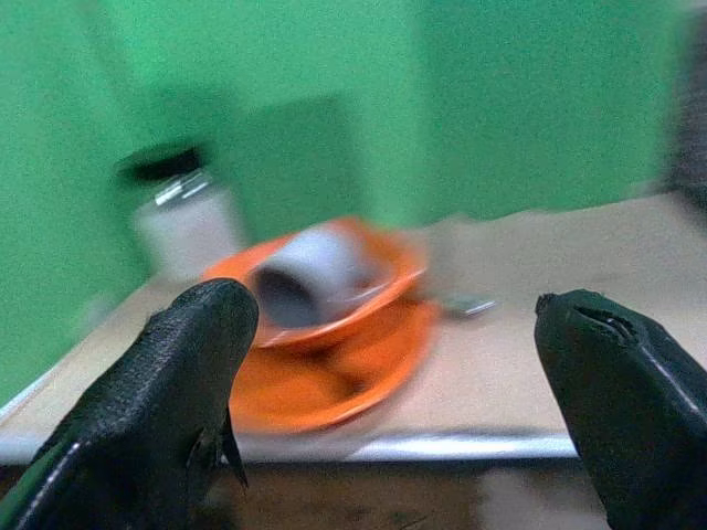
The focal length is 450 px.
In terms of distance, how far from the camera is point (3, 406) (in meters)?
0.423

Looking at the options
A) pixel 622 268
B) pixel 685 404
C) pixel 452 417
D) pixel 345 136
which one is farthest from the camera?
pixel 345 136

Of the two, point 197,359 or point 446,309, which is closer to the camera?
point 197,359

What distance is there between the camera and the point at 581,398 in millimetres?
81

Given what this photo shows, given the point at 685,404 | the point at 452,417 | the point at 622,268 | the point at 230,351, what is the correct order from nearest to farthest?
the point at 685,404, the point at 230,351, the point at 452,417, the point at 622,268

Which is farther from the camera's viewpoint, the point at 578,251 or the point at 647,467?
the point at 578,251

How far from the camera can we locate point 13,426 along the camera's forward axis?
394mm

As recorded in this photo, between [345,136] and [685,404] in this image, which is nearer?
[685,404]

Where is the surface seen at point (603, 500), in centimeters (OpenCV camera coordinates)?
(4.3, 4.1, 7.6)

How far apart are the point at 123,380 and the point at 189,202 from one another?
46.8 cm

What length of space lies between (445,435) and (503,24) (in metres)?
0.363

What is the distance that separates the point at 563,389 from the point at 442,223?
44.5 centimetres

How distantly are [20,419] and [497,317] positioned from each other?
0.431 metres

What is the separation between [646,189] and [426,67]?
0.261m

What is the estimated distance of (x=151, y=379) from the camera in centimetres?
6.3

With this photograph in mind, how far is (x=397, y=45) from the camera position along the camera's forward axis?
1.437 ft

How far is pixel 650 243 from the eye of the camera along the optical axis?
0.393m

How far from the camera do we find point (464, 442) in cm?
26.9

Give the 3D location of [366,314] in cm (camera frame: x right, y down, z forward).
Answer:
(0.7, 3.5, 30.5)

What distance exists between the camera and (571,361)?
8.5 cm

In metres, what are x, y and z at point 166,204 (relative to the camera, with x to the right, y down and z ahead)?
(-0.207, -0.064, 0.486)

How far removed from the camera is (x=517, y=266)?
415 mm

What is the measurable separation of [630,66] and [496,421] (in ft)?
1.153
